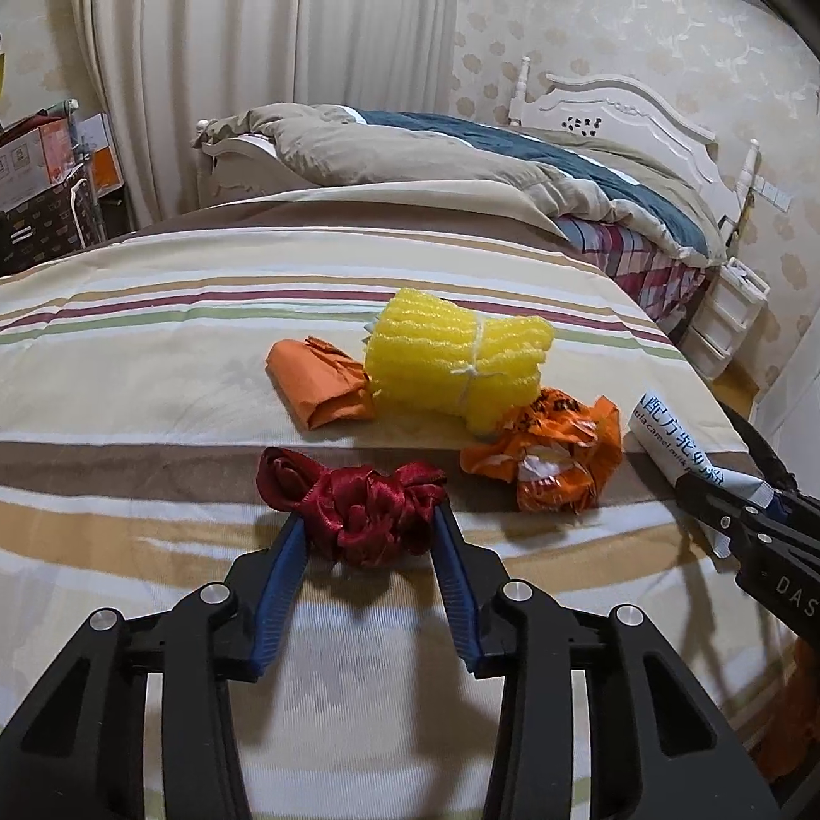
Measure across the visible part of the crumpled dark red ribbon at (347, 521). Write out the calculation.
Physical span: about 3.0 cm
Endpoints: (344, 563), (353, 466)
Span in pixels = sqrt((353 - 344)^2 + (563 - 466)^2) = 97 px
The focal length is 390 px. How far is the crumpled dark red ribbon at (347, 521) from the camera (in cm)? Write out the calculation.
Depth = focal length * physical span / span in pixels = 390 * 3.0 / 97 = 12.1 cm
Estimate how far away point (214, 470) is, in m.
0.146
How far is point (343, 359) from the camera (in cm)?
16.6
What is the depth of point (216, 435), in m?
0.158
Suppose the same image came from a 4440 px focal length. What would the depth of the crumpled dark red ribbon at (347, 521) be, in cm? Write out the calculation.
Depth = focal length * physical span / span in pixels = 4440 * 3.0 / 97 = 137.3 cm
